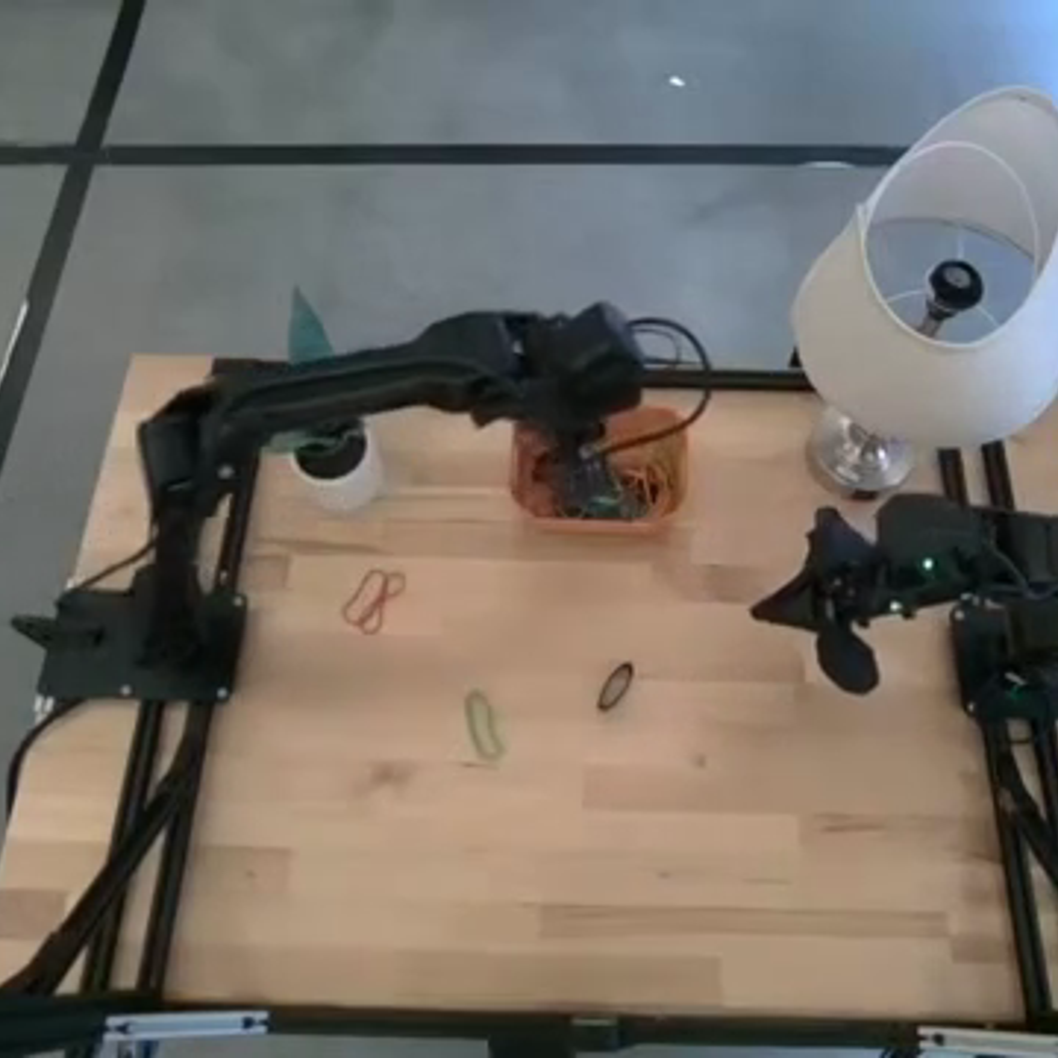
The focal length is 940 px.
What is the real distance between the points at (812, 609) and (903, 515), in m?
0.131
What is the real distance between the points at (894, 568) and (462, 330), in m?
0.425
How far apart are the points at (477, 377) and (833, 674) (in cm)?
39.3
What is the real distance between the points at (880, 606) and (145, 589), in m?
0.690
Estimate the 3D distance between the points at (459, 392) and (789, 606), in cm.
37.3
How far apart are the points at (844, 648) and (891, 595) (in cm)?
6.8
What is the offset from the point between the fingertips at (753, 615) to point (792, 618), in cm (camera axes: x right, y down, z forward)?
3.1, 0.0, -2.6
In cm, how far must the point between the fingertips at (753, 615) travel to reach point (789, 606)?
4.4
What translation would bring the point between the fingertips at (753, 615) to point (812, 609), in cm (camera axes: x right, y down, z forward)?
4.1, -1.1, -6.6
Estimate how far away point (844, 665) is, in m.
0.797
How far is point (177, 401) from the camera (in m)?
0.727
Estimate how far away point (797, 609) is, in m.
0.870
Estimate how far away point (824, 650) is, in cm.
80.8
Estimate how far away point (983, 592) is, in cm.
77.1
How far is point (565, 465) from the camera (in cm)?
88.9
